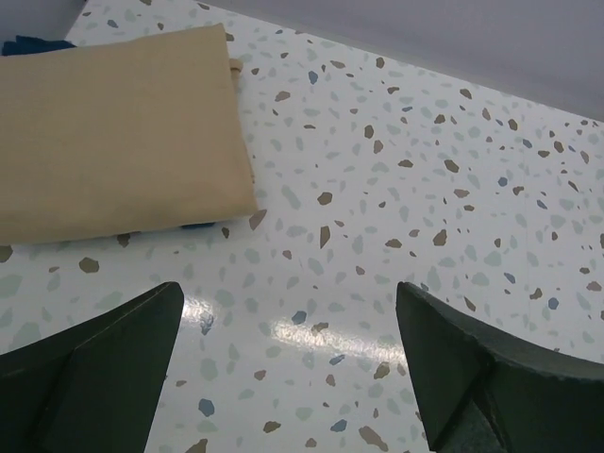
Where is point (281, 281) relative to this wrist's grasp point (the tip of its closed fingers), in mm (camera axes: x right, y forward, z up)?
(-18, 224, -28)

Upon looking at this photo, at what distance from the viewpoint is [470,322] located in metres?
0.10

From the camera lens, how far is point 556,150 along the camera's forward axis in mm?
503

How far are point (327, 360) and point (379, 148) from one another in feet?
0.84

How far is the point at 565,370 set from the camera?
6.4 centimetres

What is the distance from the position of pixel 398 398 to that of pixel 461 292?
0.13 metres

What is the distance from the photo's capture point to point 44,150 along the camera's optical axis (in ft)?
1.07

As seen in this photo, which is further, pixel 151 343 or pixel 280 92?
pixel 280 92

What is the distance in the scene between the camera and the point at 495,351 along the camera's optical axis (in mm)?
80

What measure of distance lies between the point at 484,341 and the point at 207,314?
0.30 meters

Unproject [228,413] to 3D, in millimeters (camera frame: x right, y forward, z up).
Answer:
(-70, 321, -162)

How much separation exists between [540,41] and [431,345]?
54.3 centimetres

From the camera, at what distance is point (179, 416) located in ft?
1.03

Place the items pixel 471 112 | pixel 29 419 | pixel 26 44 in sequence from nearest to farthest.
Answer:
pixel 29 419 → pixel 26 44 → pixel 471 112

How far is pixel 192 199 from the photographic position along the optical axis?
12.84 inches

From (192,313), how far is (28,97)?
0.26m

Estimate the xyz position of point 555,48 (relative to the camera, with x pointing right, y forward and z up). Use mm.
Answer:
(332, 488, 243)

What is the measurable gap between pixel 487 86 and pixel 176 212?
1.525 feet

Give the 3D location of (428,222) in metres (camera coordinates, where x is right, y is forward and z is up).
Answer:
(0.140, 0.427, 0.008)

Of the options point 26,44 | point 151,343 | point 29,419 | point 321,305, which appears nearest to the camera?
point 29,419

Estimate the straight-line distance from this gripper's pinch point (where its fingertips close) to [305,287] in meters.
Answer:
0.23

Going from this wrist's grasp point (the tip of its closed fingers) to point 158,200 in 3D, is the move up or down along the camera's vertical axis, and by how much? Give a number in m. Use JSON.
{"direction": "up", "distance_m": 0.050}

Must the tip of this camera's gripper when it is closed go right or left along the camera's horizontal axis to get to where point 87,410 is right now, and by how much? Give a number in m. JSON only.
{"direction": "left", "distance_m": 0.042}

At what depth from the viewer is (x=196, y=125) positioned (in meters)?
0.35

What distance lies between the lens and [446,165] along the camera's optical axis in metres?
0.46

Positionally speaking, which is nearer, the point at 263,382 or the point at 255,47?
the point at 263,382
